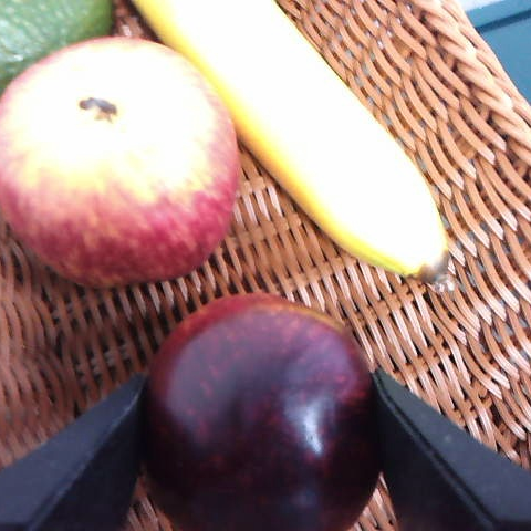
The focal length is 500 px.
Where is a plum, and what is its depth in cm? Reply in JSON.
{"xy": [263, 413], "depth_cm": 9.3}
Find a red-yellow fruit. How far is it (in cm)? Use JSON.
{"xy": [111, 155], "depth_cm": 12.4}
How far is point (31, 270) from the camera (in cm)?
17.6
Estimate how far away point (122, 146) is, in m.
0.12
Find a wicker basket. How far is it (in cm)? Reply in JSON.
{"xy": [519, 221], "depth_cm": 15.3}
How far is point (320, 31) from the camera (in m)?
0.21
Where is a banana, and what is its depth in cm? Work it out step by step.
Location: (309, 133)
Opposite edges: (261, 162), (347, 88)
Apparent size = sqrt((347 - 261)^2 + (162 - 88)^2) = 113 px
True size ≈ 3.7 cm
Distance = focal length * true size / apparent size = 500 * 3.7 / 113 = 16.4 cm
